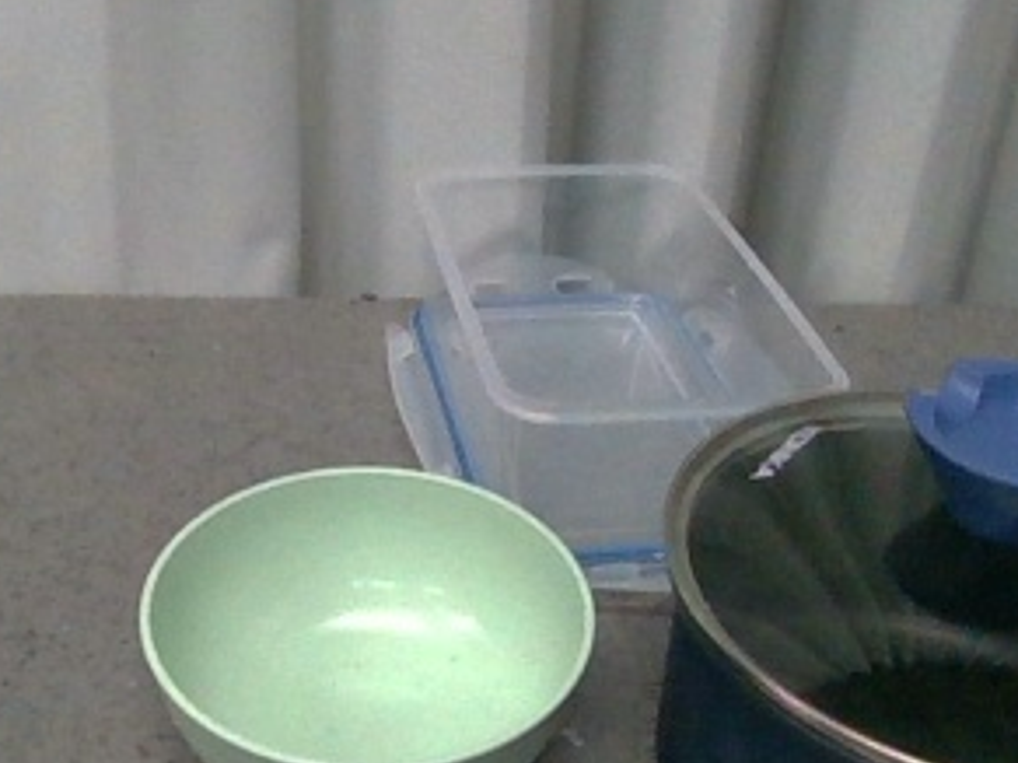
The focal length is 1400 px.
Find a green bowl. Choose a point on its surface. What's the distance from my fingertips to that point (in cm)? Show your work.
Where the fingertips would meet: at (449, 680), depth ≈ 10.0 cm
Green bowl: at (369, 645), depth ≈ 47.1 cm
Forward = object depth − fingertip depth = 47.1 − 10.0 = 37.1 cm
Right of the fingertips ≈ 0.2 cm
Down from the fingertips ≈ 7.1 cm
Distance = √(forward² + right² + down²) = √(37.1² + 0.2² + 7.1²) = 37.8 cm
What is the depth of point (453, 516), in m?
0.47
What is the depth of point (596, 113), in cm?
69.1
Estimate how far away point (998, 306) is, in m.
0.73
